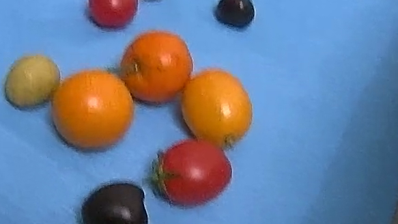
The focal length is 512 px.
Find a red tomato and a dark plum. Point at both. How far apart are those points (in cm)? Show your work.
Red tomato: at (193, 172), depth ≈ 22.4 cm
Dark plum: at (114, 214), depth ≈ 20.6 cm
Offset in the image plane ≈ 3.7 cm
Depth offset = 22.4 - 20.6 = 1.8 cm
Total distance = √(offset in the image plane² + depth offset²) = √(3.7² + 1.8²) = 4.1 cm
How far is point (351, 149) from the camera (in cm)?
28.2
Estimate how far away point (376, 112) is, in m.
0.31
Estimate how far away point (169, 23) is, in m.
0.33
